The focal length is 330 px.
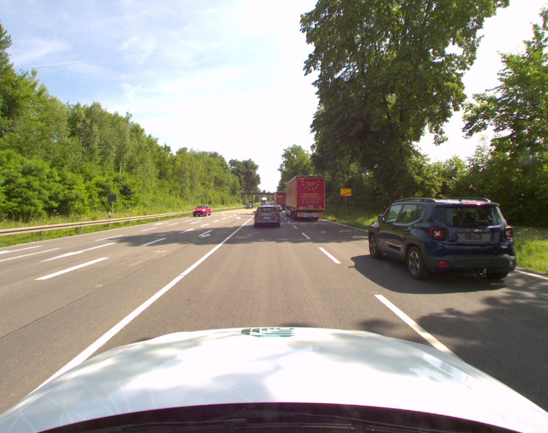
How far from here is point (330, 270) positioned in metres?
7.73

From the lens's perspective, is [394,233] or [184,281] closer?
[184,281]

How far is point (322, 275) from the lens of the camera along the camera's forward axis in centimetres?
708

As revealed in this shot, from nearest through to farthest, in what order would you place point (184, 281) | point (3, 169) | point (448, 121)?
1. point (184, 281)
2. point (448, 121)
3. point (3, 169)

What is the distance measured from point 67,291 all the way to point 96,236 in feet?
49.4

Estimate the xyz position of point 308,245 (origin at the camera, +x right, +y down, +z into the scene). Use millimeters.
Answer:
(1260, 1039, 12400)

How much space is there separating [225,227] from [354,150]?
1127 cm

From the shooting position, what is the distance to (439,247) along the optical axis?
589 centimetres

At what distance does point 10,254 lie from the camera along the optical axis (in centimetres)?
1229

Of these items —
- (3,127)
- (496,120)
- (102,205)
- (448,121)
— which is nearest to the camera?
(496,120)

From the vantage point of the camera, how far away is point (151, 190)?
5462 centimetres

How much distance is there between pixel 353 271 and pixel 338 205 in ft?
126

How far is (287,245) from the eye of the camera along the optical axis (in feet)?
40.9

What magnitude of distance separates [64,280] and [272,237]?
9235 millimetres

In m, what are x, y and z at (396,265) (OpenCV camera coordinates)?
(2.98, 1.18, 8.21)

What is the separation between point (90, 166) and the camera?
37962 millimetres

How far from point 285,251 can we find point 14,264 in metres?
8.34

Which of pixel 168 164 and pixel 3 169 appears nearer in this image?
pixel 3 169

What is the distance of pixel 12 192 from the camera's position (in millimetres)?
22434

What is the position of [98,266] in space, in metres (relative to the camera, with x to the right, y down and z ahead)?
(-4.75, 1.32, 8.79)

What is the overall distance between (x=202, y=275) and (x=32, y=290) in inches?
129

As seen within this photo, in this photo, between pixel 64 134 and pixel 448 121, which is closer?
pixel 448 121

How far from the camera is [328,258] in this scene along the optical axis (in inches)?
374
